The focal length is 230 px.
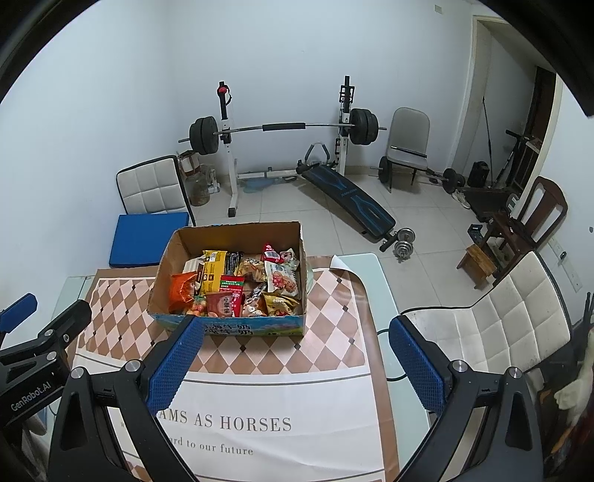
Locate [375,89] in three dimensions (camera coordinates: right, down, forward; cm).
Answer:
(71.9, -145.7, 159.8)

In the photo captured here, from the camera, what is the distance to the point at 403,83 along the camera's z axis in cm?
153.1

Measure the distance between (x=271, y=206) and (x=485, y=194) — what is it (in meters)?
2.62

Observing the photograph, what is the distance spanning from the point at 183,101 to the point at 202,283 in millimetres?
1854

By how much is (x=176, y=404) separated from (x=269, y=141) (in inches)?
82.01

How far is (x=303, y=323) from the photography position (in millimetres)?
422

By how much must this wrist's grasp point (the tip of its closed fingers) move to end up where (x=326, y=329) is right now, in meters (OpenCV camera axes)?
(0.067, 0.138, 0.363)

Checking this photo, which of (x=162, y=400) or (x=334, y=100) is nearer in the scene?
(x=162, y=400)

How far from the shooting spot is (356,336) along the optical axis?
1.566 feet

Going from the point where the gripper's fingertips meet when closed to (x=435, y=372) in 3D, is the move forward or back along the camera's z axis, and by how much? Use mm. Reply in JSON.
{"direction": "back", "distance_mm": 63}

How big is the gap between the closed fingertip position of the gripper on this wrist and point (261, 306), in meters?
0.37

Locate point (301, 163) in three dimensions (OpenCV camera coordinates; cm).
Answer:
(5.6, -82.9, 206.9)

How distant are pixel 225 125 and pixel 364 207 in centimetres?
128.5

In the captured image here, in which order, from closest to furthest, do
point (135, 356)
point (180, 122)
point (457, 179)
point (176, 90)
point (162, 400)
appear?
point (162, 400) → point (135, 356) → point (176, 90) → point (180, 122) → point (457, 179)

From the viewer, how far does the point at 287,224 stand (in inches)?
22.02

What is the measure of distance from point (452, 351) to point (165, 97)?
2410 mm

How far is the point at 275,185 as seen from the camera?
2.21m

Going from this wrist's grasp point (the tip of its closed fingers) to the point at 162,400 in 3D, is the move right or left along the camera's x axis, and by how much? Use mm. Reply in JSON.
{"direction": "left", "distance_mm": 53}

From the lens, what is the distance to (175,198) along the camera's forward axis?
1071 mm

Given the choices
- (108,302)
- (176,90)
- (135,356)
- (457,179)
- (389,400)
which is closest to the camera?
(389,400)

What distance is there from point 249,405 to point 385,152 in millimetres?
2481

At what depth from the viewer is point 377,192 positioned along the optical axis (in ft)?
6.92

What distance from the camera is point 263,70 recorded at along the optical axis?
1.44m

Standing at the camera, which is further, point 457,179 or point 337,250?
point 457,179

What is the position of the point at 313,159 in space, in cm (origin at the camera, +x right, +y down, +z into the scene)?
(17.6, -88.7, 209.9)

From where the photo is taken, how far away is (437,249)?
160.8 centimetres
